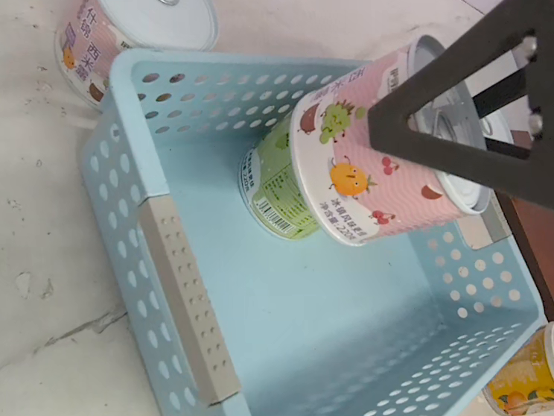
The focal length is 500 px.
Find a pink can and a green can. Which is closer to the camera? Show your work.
Pink can: at (144, 2), depth ≈ 27.0 cm
Green can: at (273, 197), depth ≈ 32.7 cm
Comparison: 27.0 < 32.7
Answer: pink can
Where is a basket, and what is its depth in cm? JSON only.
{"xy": [318, 350], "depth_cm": 33.6}
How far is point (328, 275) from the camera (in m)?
0.37
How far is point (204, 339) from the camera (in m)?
0.19
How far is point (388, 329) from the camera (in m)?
0.39
